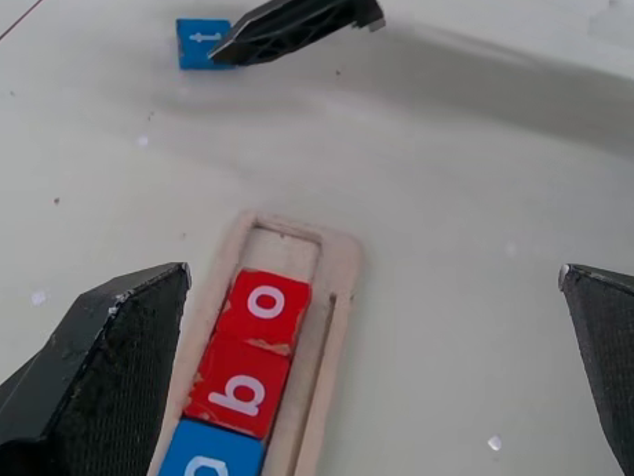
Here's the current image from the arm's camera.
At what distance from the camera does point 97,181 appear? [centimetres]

23.7 centimetres

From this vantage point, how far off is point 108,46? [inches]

11.0 inches

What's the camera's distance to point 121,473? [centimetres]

7.2 centimetres

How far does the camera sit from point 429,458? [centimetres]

19.7 centimetres

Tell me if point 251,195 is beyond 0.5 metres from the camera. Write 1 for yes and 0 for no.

0

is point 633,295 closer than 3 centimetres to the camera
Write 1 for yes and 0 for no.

0

